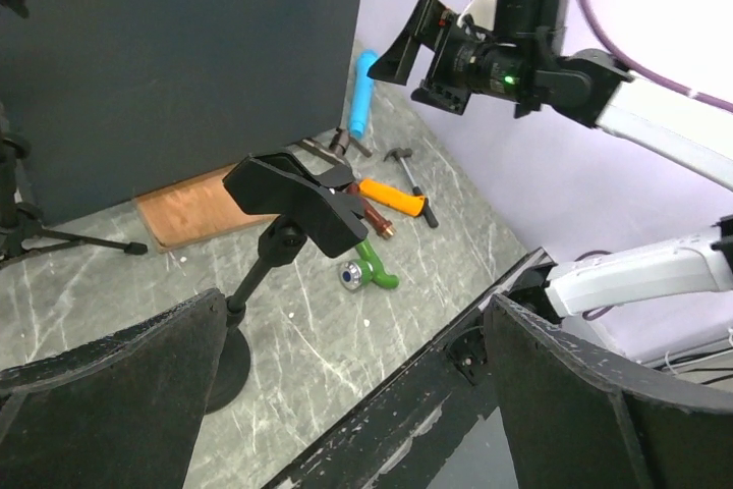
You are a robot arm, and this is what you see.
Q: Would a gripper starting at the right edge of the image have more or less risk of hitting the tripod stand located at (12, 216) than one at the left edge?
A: Less
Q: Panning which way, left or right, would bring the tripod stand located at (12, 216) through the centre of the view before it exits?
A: Left
